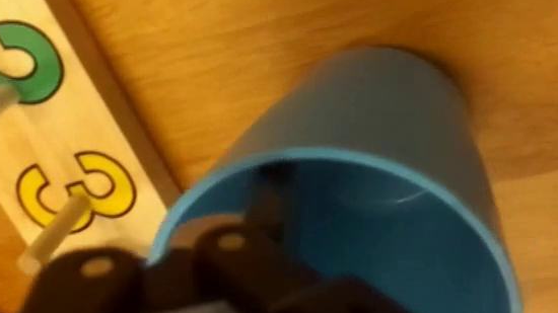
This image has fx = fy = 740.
Does the point at (282, 49) lie beyond 3.6 inches of the camera?
yes
If you stretched a string from the point at (171, 112) straight to the point at (282, 49), how long would it be (inches)?
about 1.7 inches
what's the real distance the point at (160, 27) to the point at (348, 173)
In inches, please.
about 2.8 inches
Kindly provide the distance between the point at (253, 12) and the point at (256, 87). In inches, please.
about 0.9 inches
Estimate the camera's range to the point at (160, 27). In inches, please.
about 8.9 inches
Estimate the distance between the camera and the point at (472, 175). In inches, please.
about 5.8 inches
Depth estimate for the point at (256, 87), please. In inches, please.
about 9.0 inches
